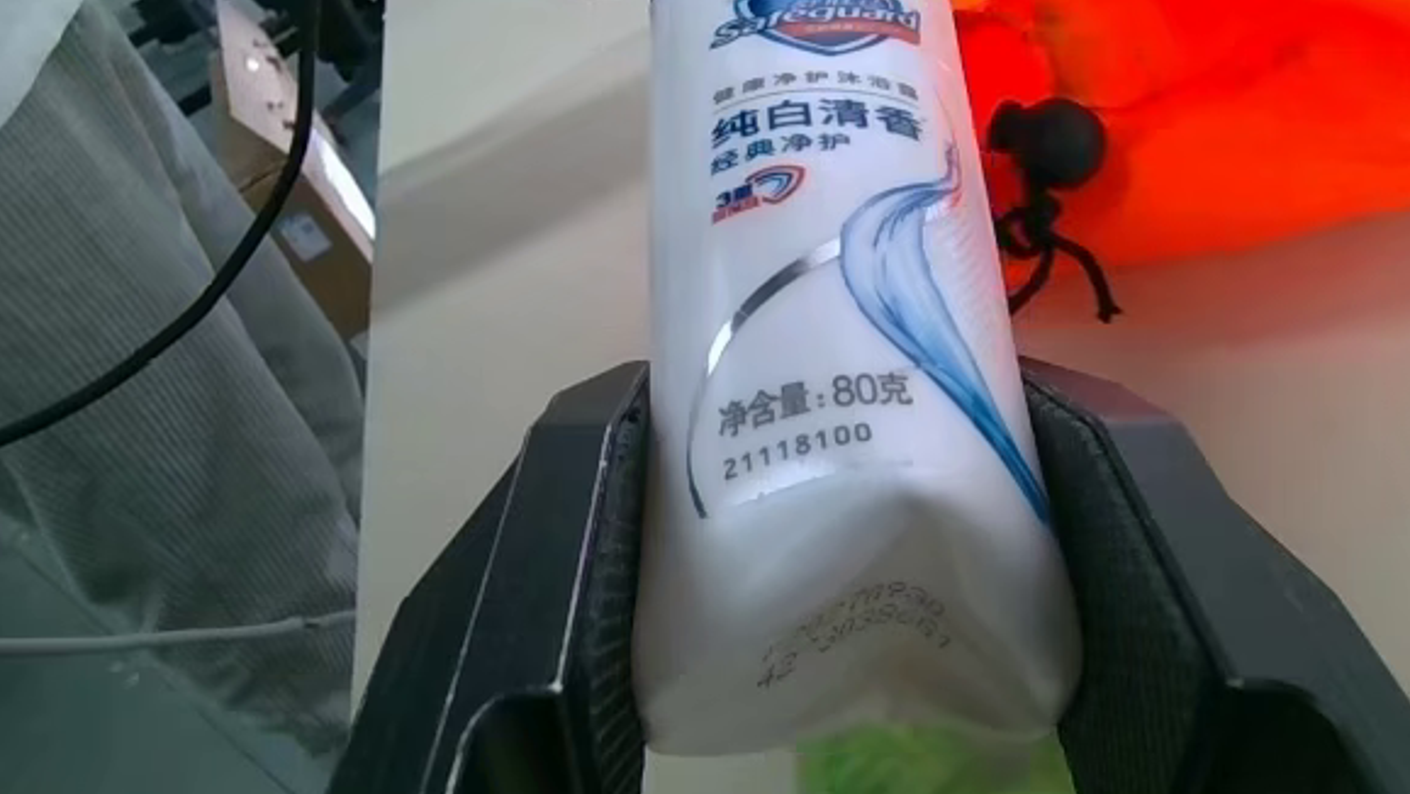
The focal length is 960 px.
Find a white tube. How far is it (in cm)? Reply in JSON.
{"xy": [831, 327], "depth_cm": 7.6}
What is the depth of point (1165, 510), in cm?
6.3
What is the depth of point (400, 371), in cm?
24.9
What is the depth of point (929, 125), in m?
0.10
